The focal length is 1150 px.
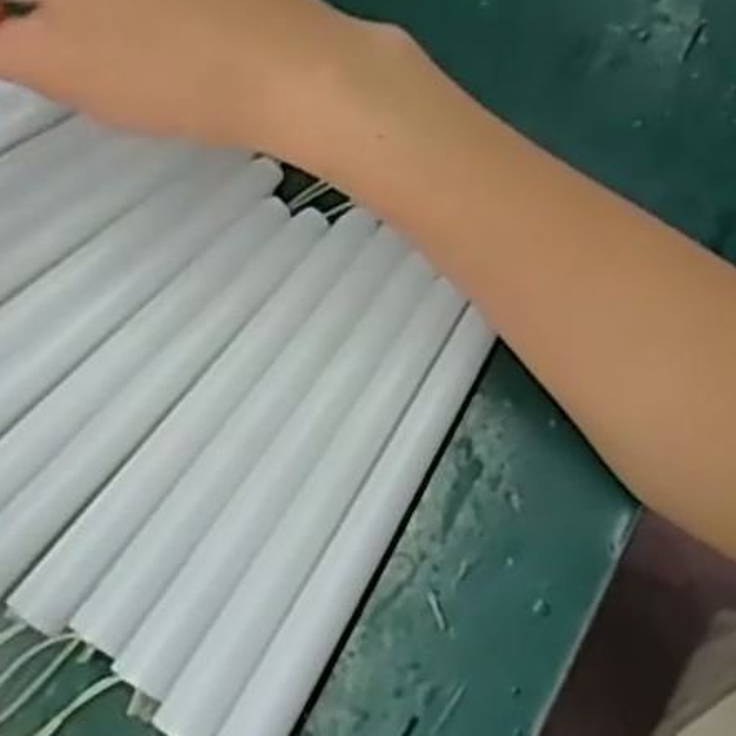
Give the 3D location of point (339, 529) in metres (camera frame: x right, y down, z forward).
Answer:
(-0.007, 0.045, 0.332)

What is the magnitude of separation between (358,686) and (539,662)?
5.0 centimetres

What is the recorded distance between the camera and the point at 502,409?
343 millimetres

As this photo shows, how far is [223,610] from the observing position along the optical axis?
12.91 inches

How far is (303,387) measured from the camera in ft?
1.137

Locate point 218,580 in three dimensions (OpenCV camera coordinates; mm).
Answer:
(-40, 58, 331)

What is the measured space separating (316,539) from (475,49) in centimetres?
17.2

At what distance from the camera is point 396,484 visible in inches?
13.21

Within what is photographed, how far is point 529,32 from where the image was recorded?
0.384m

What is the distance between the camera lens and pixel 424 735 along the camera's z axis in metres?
0.322

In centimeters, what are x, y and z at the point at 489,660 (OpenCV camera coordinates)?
(3.4, 8.0, 32.4)

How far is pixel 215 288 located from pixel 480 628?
0.129 meters

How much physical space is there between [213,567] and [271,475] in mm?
29

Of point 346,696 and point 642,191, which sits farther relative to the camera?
point 642,191

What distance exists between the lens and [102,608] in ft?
1.078

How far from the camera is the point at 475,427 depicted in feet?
1.125

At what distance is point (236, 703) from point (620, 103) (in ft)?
0.717

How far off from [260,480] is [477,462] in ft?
0.206

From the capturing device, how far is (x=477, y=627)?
1.074 ft

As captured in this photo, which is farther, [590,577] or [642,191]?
[642,191]
